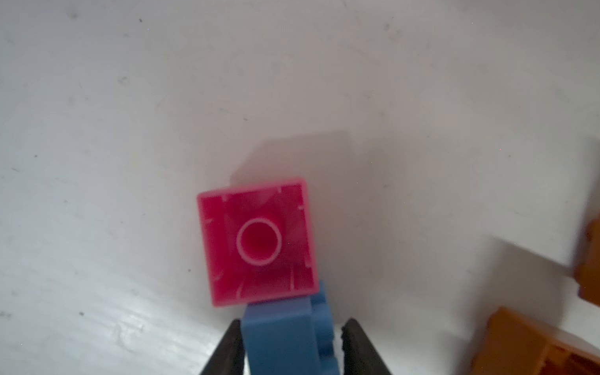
1. Q: distance between pixel [221, 351] and pixel [443, 92] in mm?
About 109 millimeters.
2. Locate a pink brick and estimate the distance from the camera (mm).
[256, 242], 83 millimeters
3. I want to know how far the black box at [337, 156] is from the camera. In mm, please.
No black box in view.
